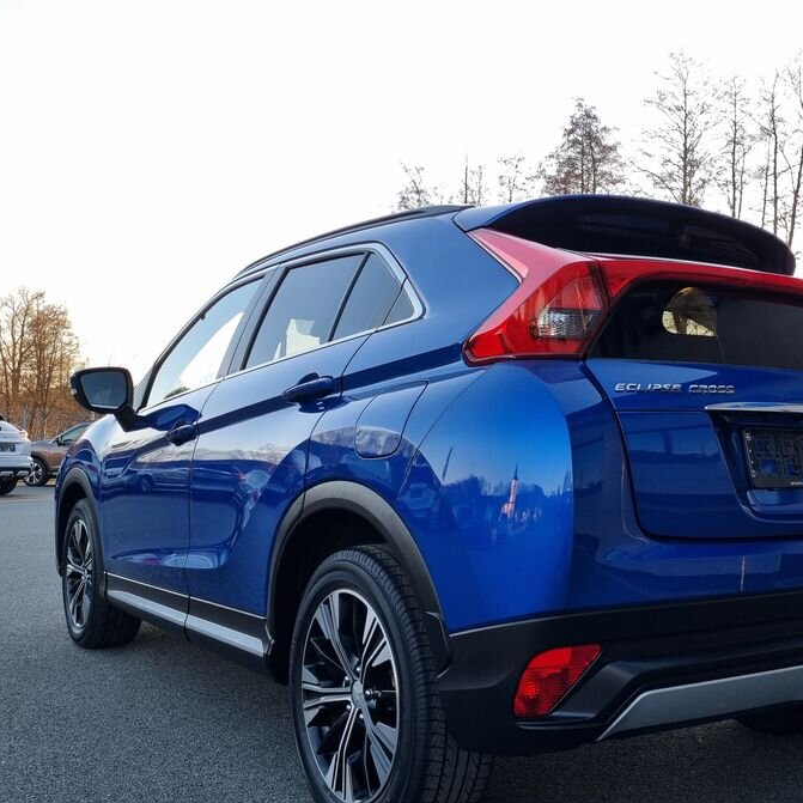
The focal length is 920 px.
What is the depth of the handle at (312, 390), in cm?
224.7
